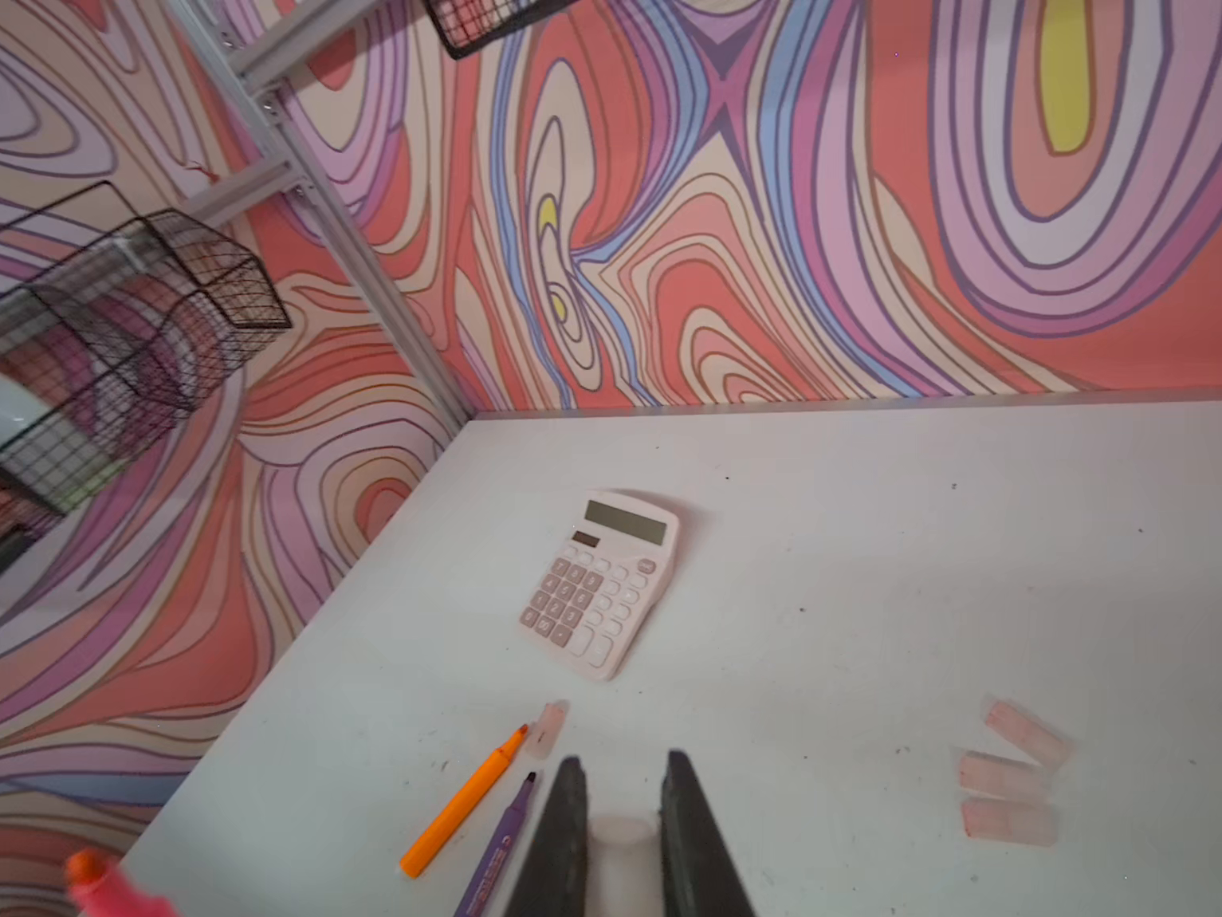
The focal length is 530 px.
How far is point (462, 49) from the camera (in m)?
0.322
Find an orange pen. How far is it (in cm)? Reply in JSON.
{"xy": [491, 769], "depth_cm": 40.3}
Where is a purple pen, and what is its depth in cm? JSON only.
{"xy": [491, 865], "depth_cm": 35.5}
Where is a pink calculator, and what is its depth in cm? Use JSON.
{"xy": [597, 592], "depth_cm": 46.9}
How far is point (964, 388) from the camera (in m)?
0.510
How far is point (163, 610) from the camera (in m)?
0.578
